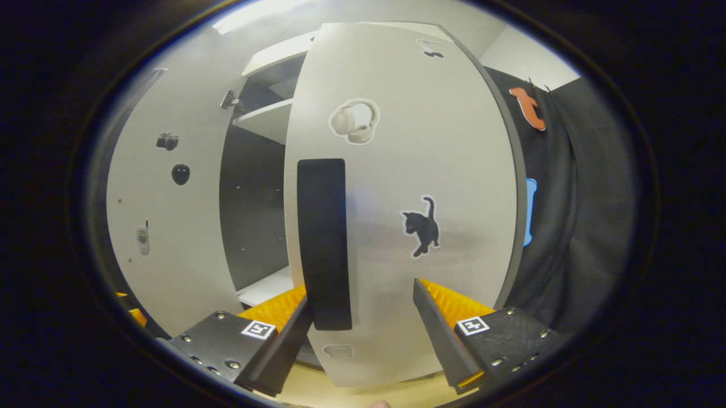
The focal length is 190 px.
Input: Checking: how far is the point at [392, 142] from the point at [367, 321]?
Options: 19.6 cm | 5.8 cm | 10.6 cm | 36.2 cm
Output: 19.6 cm
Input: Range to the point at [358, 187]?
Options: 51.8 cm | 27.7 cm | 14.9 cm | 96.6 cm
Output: 14.9 cm
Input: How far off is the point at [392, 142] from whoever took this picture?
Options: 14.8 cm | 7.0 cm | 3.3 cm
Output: 14.8 cm
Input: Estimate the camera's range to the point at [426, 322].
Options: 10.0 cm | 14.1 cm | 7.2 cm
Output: 10.0 cm
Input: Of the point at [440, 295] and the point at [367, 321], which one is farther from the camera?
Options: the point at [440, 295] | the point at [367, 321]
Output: the point at [367, 321]
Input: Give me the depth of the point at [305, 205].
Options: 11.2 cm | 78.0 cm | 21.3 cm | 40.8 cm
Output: 11.2 cm
